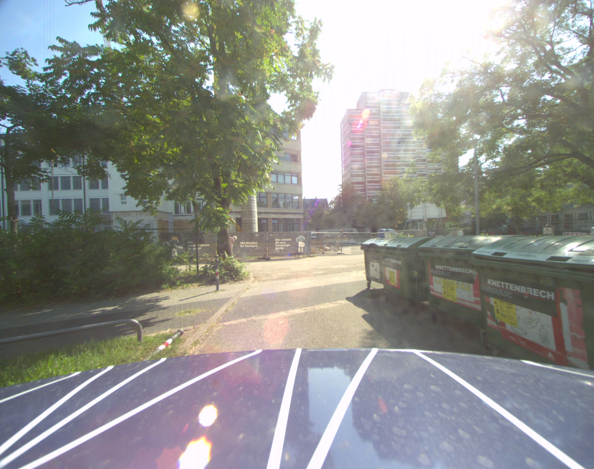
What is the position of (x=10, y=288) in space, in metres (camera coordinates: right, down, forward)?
(-7.05, 1.32, 5.61)

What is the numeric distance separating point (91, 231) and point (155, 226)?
32.4 m

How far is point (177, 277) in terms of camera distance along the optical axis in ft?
25.1

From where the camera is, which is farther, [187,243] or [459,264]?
[187,243]

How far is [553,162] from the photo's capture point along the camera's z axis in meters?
10.8

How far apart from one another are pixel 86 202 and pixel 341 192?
4729cm

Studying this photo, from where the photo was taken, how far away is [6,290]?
18.4 ft

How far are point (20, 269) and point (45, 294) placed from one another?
80cm

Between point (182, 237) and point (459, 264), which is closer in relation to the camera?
point (459, 264)

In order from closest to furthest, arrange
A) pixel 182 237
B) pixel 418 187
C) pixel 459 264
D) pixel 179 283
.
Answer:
pixel 459 264
pixel 179 283
pixel 418 187
pixel 182 237

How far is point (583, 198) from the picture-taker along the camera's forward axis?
47.8 ft

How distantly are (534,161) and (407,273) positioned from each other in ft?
42.0

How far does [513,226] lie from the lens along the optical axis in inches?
1618

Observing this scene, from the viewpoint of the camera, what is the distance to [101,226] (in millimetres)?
7011

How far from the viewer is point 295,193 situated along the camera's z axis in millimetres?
38877

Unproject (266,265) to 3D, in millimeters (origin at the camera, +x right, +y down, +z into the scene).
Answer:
(-1896, 1919, 13971)

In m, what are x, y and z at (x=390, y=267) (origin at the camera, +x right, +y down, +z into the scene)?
(1.92, 0.69, 4.58)

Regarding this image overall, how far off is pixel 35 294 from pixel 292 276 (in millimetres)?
7477

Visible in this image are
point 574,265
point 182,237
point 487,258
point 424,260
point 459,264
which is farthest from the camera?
point 182,237

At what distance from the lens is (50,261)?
5810 mm

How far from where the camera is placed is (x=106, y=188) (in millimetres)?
38564

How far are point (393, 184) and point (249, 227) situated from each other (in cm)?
2780

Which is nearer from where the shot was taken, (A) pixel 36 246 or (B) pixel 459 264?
(B) pixel 459 264
